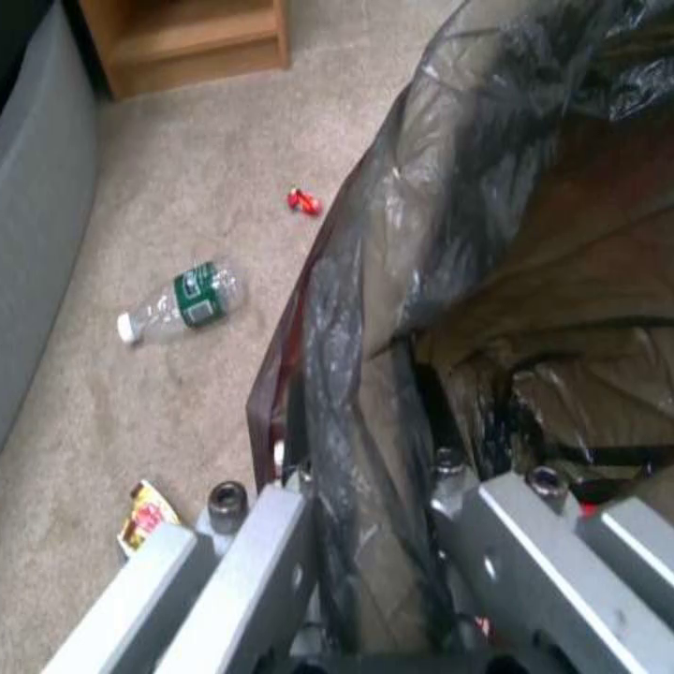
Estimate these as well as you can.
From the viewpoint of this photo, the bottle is sixty-eight centimetres away.
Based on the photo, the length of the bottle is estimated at nineteen centimetres.
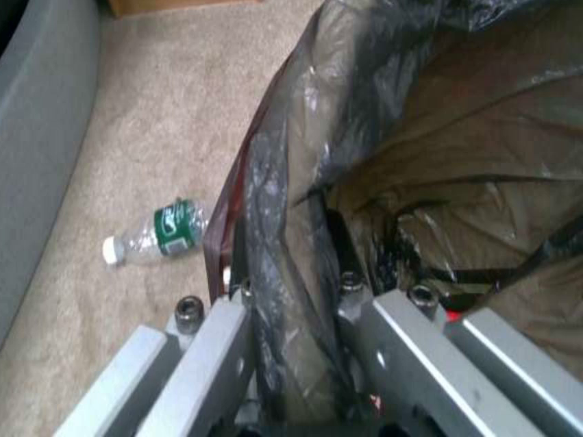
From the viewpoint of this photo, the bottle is fifty-four centimetres away.
